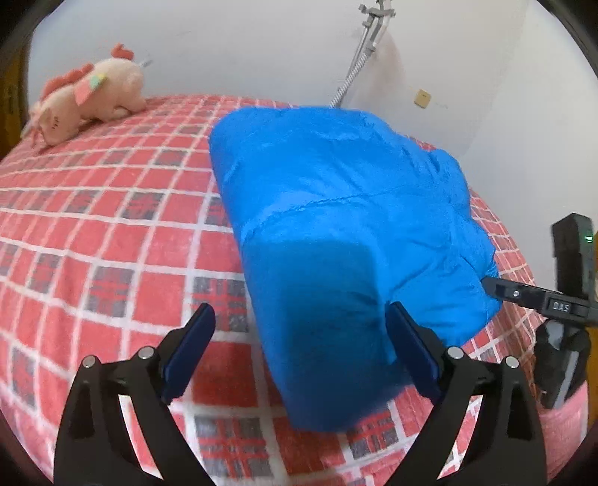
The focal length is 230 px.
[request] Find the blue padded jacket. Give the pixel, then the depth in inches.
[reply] <336, 209>, 4.8 inches
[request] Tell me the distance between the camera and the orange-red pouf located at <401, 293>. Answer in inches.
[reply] The camera can't see the orange-red pouf from here.
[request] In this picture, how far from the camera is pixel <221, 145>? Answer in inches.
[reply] I'd estimate 7.2 inches.
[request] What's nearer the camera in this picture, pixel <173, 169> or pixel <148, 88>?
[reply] Pixel <173, 169> is closer.
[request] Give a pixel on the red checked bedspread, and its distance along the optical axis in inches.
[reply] <112, 232>, 6.3 inches
